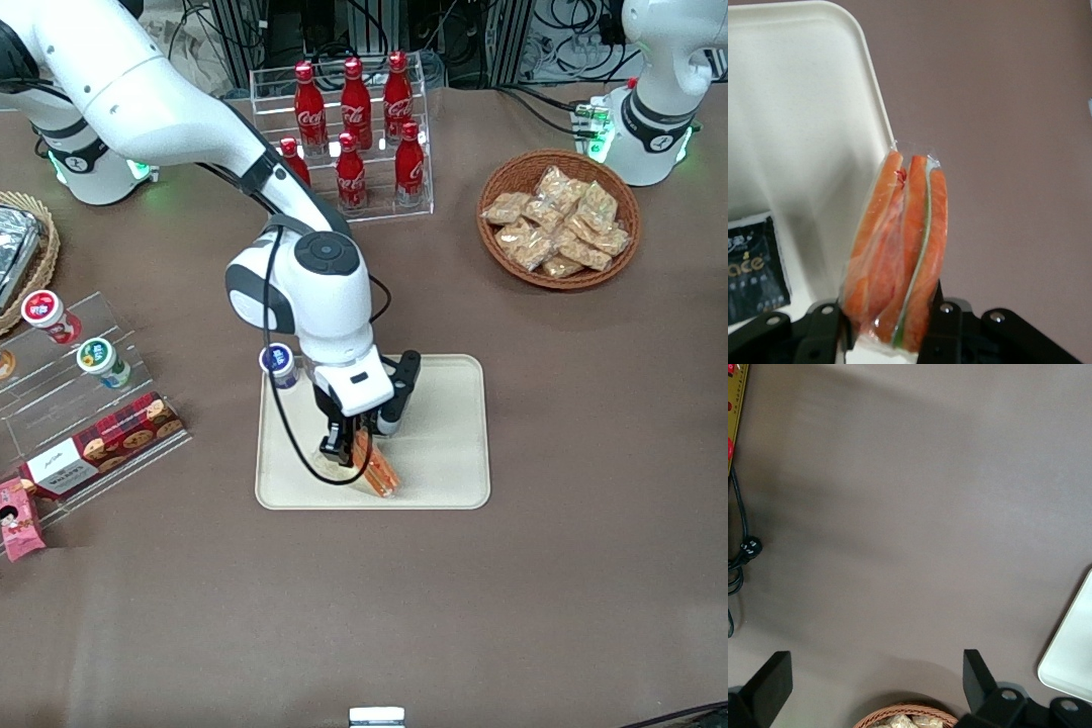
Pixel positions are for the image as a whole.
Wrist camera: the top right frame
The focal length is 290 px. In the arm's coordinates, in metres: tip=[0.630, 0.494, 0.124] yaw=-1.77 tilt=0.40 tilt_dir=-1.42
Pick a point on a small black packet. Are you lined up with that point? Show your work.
Small black packet: pixel (739, 268)
Spot straight below the gripper: (856, 241)
Gap right in the picture ≈ -0.090 m
Gap up in the picture ≈ -0.008 m
Picture right, in the arm's axes = (cos(yaw), sin(yaw)) = (cos(-1.77), sin(-1.77)) = (-0.198, -0.980)
Picture up, in the arm's axes = (-sin(yaw), cos(yaw)) = (0.980, -0.198)
Move = gap right × picture right + gap up × picture up = -0.090 × (-0.198, -0.980) + (-0.008) × (0.980, -0.198) = (0.010, 0.090) m
Target = tip + move = (0.630, 0.494) + (0.010, 0.090) = (0.640, 0.584) m
Distance to move = √(0.010² + 0.090²) = 0.091 m
Lined up (within 0.02 m)? 0.091 ≥ 0.02, so no
